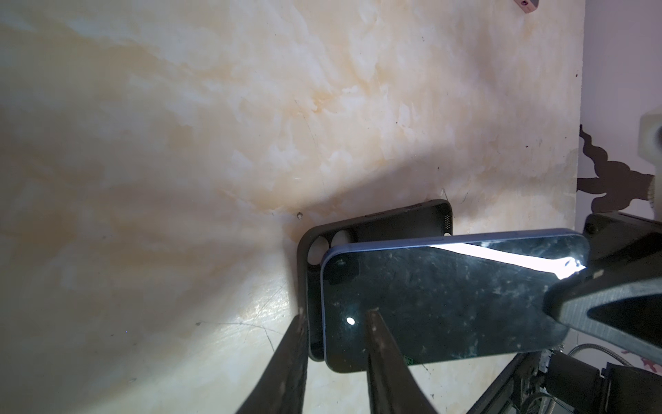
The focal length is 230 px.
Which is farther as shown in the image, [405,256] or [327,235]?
[327,235]

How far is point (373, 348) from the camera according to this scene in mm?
77

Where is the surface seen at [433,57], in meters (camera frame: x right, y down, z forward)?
(0.083, -0.109, 0.194)

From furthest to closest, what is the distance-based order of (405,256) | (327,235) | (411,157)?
(411,157) > (327,235) > (405,256)

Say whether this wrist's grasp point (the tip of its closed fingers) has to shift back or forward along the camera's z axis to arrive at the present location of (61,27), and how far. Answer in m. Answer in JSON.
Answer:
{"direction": "back", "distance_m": 0.018}

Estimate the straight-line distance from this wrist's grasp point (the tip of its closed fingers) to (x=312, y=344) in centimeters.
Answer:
4.4

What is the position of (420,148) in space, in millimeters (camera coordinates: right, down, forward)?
(70, -38, 189)

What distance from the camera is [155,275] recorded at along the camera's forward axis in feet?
0.308

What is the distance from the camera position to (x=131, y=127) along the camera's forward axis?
0.088m

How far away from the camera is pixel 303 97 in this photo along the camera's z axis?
0.420 feet

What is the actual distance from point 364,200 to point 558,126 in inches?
18.68

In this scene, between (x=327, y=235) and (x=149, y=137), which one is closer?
(x=149, y=137)

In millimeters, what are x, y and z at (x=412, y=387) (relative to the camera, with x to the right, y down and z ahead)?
(20, 46, 60)

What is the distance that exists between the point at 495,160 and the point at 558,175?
269 mm

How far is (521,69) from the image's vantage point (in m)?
0.305

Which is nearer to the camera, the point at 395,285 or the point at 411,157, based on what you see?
the point at 395,285

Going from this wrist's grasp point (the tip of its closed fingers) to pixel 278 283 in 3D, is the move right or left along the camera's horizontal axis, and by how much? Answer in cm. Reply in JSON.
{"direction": "left", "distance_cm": 3.0}

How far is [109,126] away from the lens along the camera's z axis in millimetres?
84

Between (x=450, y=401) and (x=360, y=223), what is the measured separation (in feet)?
0.733

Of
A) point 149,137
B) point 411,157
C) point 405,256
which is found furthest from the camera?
point 411,157

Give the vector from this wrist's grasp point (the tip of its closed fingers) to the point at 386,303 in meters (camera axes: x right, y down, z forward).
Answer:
(0.027, 0.000, 0.025)

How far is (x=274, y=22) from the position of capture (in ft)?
0.383

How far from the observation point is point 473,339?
0.130m

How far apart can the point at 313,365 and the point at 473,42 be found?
0.977 ft

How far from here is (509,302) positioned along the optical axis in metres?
0.129

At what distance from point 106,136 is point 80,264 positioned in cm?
4.4

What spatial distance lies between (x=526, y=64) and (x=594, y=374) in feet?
1.386
